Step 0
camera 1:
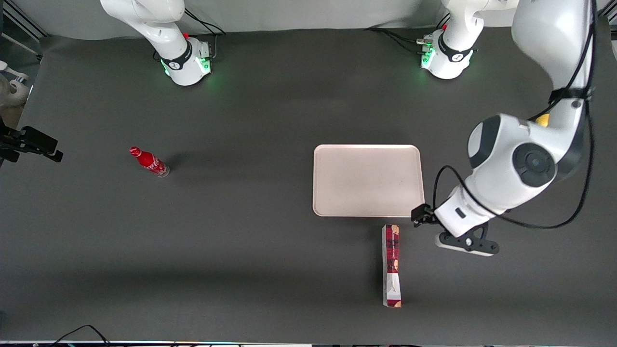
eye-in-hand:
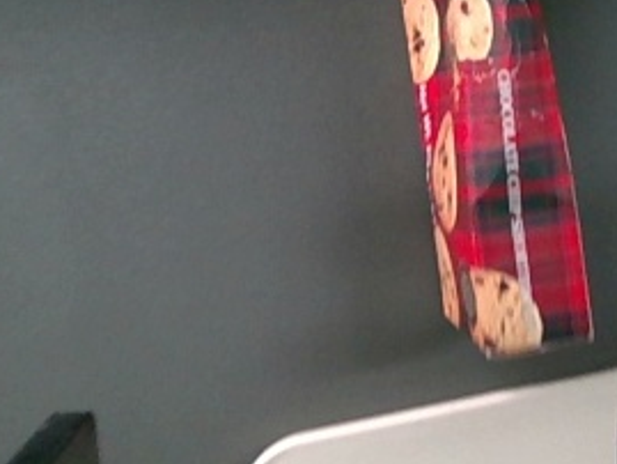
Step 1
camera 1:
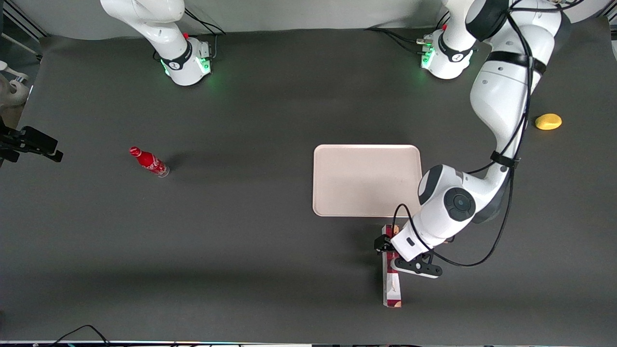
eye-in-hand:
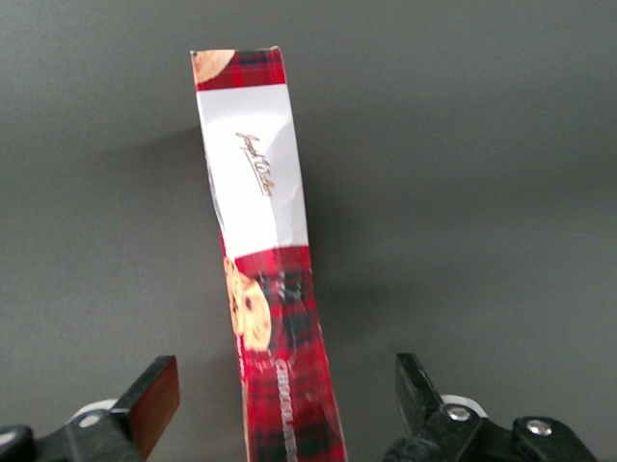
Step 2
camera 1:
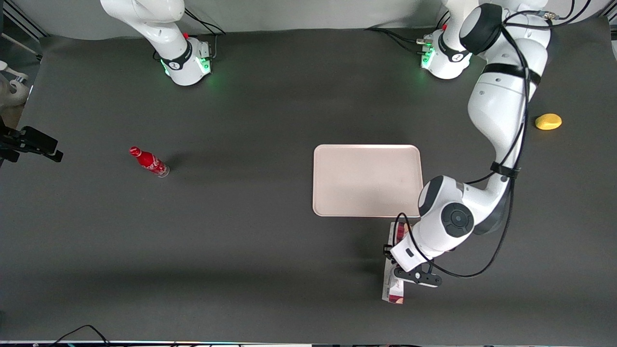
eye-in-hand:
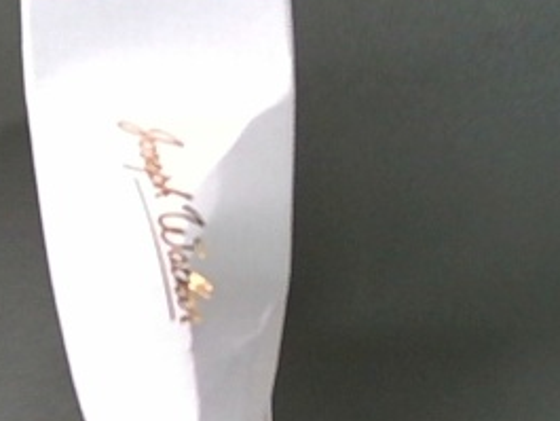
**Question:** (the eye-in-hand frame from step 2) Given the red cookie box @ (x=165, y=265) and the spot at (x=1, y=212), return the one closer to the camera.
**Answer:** The red cookie box @ (x=165, y=265) is nearer the lens.

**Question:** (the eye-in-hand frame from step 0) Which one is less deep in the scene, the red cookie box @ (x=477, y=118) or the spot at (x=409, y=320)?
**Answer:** The nearer one is the red cookie box @ (x=477, y=118).

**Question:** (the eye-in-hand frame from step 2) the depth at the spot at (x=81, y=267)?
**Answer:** 125 millimeters from the camera.

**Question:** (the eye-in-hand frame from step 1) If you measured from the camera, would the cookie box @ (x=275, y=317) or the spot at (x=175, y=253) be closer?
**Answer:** The cookie box @ (x=275, y=317), I think.

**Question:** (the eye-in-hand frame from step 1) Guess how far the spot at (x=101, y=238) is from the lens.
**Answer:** That's 220 millimeters.

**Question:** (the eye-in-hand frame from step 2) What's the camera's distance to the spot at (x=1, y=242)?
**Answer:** Depth: 206 millimeters.

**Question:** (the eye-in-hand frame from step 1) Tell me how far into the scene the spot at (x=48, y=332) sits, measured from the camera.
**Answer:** Roughly 210 millimeters from the viewpoint.

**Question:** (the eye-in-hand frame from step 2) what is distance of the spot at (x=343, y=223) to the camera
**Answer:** About 222 millimeters from the camera.

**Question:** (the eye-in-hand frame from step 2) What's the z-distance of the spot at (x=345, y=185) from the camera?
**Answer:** About 224 millimeters.

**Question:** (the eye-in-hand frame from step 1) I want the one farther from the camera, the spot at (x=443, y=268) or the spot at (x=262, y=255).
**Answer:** The spot at (x=443, y=268).

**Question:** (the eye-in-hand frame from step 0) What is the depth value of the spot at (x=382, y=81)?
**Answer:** Looks like 394 millimeters.

